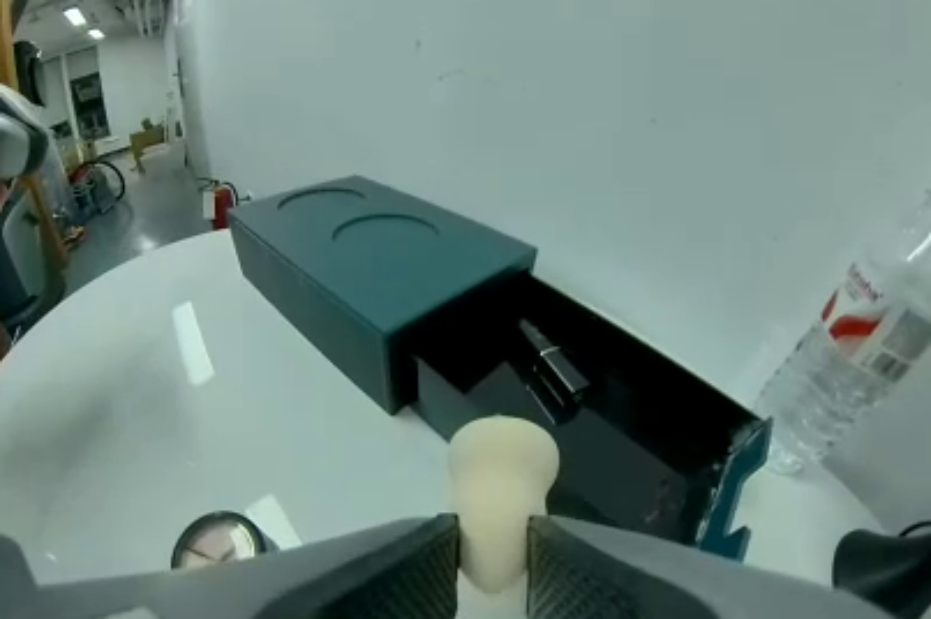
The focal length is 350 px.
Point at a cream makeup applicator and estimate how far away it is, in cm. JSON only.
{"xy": [502, 467], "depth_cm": 11.9}
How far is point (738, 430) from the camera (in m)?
0.203
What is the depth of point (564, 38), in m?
0.244
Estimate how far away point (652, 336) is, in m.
0.310
